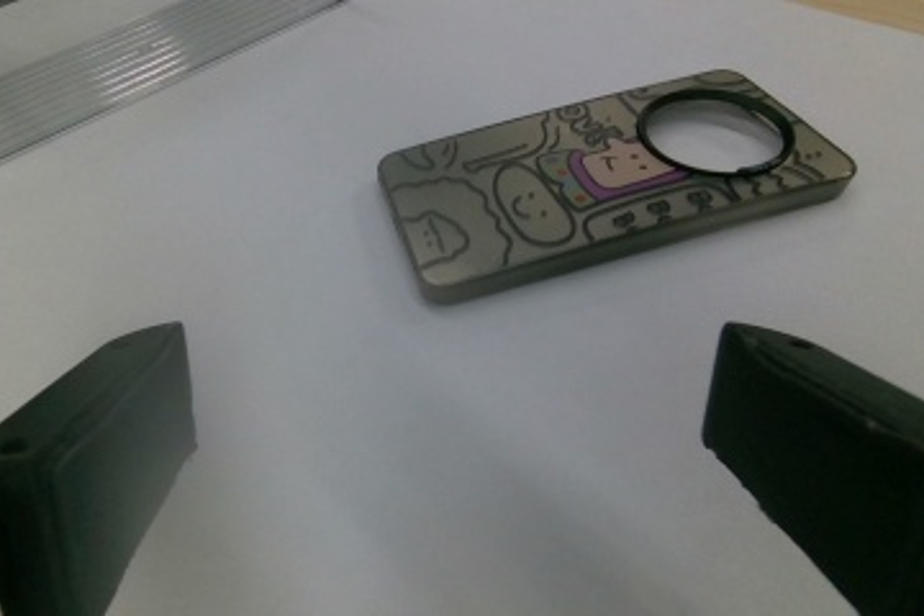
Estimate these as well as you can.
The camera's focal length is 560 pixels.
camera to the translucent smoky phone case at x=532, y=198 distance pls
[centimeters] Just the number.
20.3
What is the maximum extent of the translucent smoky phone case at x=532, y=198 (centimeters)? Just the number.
16.0
